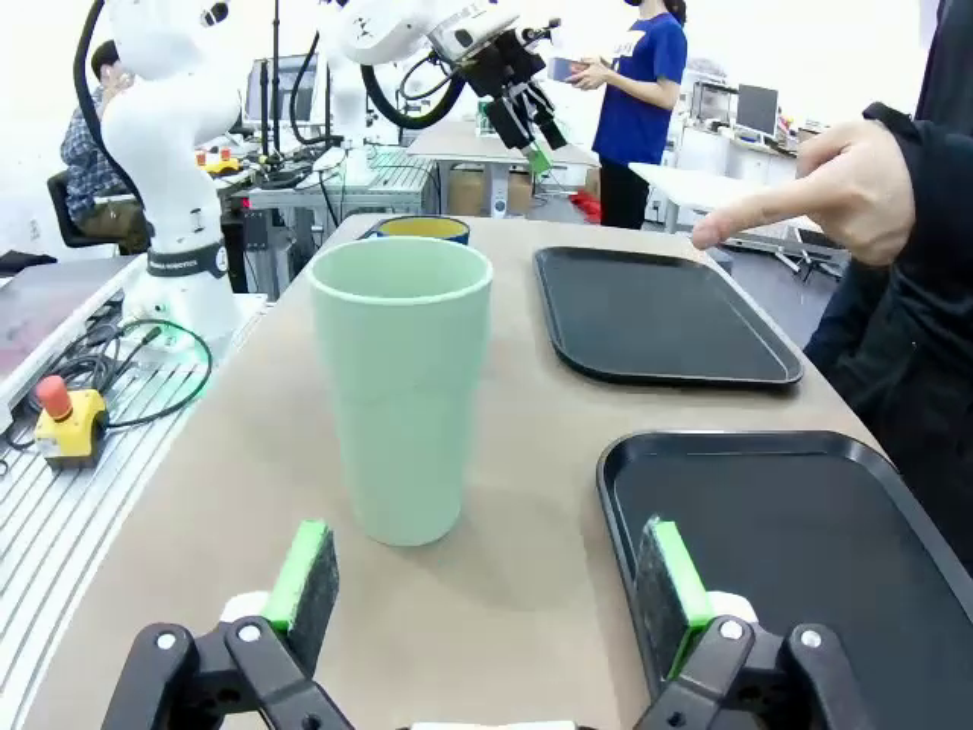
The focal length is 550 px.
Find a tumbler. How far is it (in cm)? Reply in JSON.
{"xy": [403, 388], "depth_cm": 24.2}
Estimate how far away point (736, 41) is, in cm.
401.7
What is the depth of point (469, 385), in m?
0.27
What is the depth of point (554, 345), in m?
0.50
